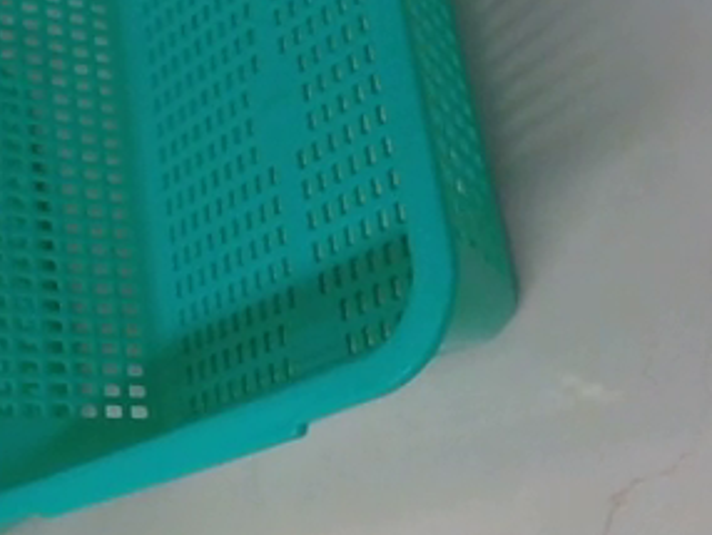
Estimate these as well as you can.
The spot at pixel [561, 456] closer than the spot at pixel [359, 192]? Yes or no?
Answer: yes
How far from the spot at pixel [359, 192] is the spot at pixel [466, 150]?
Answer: 3.0 inches
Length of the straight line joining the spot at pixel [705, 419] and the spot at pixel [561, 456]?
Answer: 2.0 inches
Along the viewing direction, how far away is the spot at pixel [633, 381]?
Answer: 13.3 inches
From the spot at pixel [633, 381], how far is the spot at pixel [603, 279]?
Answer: 1.5 inches
